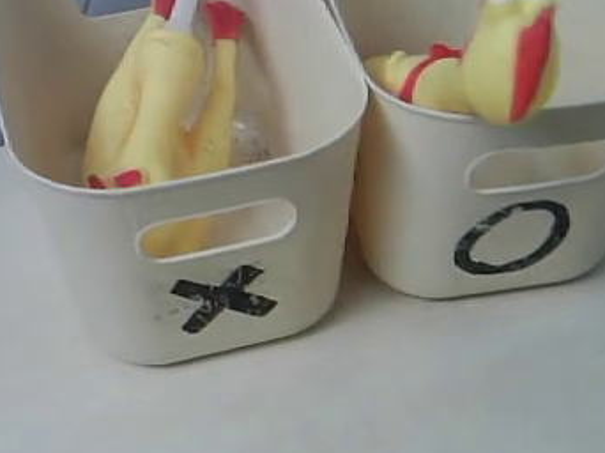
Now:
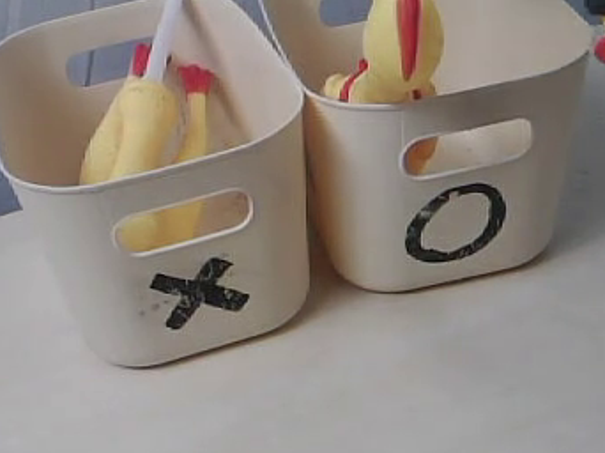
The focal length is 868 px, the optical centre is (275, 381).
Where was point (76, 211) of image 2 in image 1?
[95, 215]
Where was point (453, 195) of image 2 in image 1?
[516, 210]
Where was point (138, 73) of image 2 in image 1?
[162, 13]
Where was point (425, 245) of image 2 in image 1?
[475, 257]
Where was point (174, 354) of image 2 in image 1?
[190, 354]
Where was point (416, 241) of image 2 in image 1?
[466, 253]
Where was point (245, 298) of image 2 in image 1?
[272, 304]
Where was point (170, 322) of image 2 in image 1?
[188, 326]
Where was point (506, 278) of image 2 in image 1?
[554, 292]
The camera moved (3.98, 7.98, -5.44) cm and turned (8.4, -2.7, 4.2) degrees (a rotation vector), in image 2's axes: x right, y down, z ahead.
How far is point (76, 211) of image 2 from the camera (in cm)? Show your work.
In image 1: (95, 215)
Lens distortion: small
With the camera's turn undone = (95, 215) rotated by (-8.4, 2.7, -4.2) degrees = (133, 357)
Disparity in y = 357 − 211 = 146 px
Pixels from centre = 357 − 381 = -24 px
Depth = (focal length × move down − pixels from centre × move ahead) ÷ disparity = (868 × 7.98 − (-24) × (-5.44)) ÷ 146 = (6926.64 − 130.56) ÷ 146 = 6796.08 ÷ 146 = 46.5 cm
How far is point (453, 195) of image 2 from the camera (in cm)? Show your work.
In image 1: (516, 210)
Lens distortion: small
With the camera's turn undone = (516, 210) rotated by (-8.4, 2.7, -4.2) degrees = (547, 319)
Disparity in y = 319 − 195 = 124 px
Pixels from centre = 319 − 381 = -62 px
Depth = (focal length × move down − pixels from centre × move ahead) ÷ disparity = (868 × 7.98 − (-62) × (-5.44)) ÷ 124 = (6926.64 − 337.28) ÷ 124 = 6589.36 ÷ 124 = 53.1 cm
